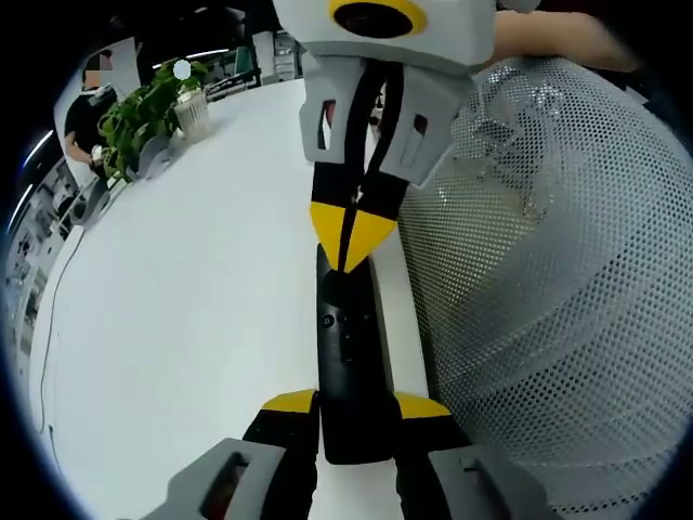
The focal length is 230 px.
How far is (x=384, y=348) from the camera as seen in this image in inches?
5.65

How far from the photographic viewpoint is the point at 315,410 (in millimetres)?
92

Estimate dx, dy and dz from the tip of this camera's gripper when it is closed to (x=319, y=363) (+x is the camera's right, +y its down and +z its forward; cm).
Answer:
(-2.1, -0.1, 0.5)

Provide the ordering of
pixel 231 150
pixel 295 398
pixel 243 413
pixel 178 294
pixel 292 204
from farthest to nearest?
pixel 231 150 > pixel 292 204 > pixel 178 294 > pixel 243 413 > pixel 295 398

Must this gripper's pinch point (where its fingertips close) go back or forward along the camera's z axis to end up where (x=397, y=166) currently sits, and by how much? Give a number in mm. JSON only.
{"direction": "back", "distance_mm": 23}

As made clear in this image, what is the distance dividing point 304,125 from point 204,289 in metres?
0.153

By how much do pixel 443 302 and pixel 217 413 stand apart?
186 mm

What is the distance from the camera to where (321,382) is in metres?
0.124

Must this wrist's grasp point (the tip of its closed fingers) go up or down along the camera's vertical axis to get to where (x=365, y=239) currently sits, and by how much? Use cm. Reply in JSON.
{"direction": "up", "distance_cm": 7.3}

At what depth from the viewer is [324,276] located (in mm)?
154

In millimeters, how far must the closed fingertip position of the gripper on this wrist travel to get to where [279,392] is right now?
51

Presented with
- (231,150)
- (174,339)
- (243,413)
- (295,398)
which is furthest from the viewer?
(231,150)

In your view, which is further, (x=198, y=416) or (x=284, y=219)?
(x=284, y=219)

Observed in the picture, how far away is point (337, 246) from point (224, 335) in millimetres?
105

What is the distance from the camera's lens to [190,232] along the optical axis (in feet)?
0.667

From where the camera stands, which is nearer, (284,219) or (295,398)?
(295,398)

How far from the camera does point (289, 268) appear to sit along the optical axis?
0.176m

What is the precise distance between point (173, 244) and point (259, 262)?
131 millimetres

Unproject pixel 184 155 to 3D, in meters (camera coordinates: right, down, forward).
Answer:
(-0.395, -0.282, 0.346)

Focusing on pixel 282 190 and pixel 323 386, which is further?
pixel 282 190

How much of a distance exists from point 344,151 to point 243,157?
0.954ft

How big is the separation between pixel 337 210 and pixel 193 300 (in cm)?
14.7

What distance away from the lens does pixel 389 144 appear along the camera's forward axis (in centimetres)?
9.6

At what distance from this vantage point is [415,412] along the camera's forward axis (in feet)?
0.262

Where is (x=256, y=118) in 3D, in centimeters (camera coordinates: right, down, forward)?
(-25.7, -40.2, 42.3)

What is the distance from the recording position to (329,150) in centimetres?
10.2

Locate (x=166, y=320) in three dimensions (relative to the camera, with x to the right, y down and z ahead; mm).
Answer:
(-171, 35, 147)
